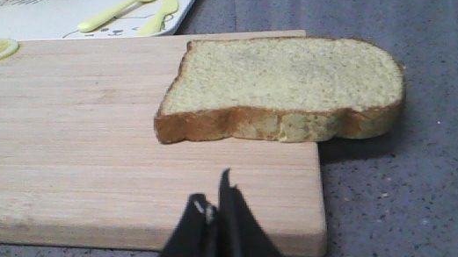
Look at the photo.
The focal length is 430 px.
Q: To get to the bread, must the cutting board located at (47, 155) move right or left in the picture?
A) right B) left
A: A
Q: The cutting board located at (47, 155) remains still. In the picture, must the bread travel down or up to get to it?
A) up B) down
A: B
